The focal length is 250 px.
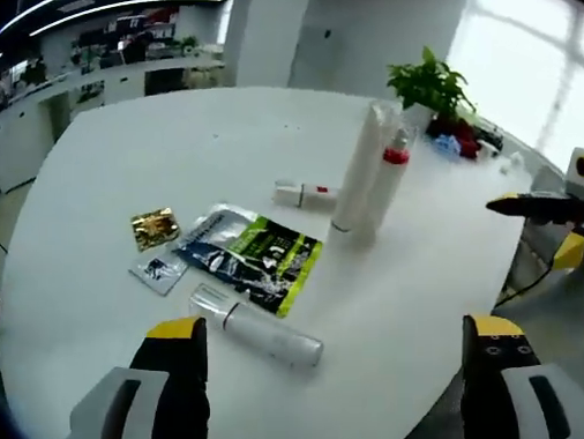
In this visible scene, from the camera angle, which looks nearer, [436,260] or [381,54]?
[436,260]

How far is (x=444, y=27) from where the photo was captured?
143.8 cm

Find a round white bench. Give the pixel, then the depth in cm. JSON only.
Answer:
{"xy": [165, 150], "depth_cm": 44.1}

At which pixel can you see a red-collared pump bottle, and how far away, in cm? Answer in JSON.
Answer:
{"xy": [388, 179], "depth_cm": 26.9}

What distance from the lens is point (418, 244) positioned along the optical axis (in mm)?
335

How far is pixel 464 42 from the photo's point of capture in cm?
136.5

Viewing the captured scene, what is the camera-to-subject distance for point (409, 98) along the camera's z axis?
2.629ft

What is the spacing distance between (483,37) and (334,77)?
1861mm

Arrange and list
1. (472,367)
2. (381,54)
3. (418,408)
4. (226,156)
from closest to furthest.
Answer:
(472,367)
(418,408)
(226,156)
(381,54)

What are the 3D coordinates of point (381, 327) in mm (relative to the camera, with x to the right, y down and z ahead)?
(90, 113, 224)

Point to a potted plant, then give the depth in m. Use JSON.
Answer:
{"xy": [433, 87], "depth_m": 0.767}

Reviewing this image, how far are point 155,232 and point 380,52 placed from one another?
280.0 cm

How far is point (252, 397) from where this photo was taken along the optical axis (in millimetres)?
159

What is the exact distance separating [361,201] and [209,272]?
185 mm

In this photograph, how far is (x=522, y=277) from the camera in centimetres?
76.5

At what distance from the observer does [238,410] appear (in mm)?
148

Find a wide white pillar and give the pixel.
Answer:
(269, 6)

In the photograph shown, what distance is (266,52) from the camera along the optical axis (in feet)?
7.429

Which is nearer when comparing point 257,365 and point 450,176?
point 257,365

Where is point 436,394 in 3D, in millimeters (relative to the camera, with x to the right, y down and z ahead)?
(132, 174, 161)

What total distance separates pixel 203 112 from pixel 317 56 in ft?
9.217

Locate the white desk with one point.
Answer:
[107,162]

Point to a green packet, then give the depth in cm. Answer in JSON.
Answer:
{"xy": [252, 257], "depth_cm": 27.4}
